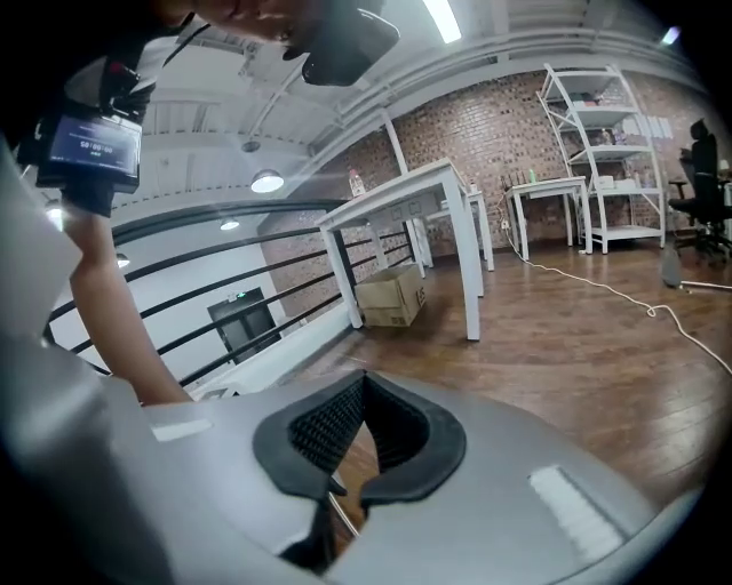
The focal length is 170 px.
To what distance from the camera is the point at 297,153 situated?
255.1 centimetres

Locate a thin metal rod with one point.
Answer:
(340, 513)

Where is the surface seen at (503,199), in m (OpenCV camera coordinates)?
(1.586, -1.017, 1.595)

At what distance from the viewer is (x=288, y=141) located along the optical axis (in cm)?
236.2

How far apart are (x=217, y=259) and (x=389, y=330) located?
566.2cm

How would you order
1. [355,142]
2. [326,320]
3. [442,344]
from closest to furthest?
[442,344], [326,320], [355,142]

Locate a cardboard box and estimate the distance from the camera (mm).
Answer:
(394, 296), 879 mm

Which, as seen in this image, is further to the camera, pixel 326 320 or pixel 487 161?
pixel 487 161

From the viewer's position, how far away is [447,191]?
1.744 ft

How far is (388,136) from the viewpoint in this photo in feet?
6.640

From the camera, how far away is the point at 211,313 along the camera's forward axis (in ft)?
13.045

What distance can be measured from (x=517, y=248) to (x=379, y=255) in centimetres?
171.6

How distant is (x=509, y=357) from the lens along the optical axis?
0.492 meters

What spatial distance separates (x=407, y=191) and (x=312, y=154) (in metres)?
3.331

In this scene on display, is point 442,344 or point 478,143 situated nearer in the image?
point 442,344

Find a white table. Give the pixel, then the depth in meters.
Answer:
(458, 227), 0.557 meters

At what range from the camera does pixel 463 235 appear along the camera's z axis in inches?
21.89

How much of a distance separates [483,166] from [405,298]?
2001 mm

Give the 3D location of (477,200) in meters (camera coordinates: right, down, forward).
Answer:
(0.923, -0.725, 1.236)

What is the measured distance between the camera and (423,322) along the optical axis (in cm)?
93.7
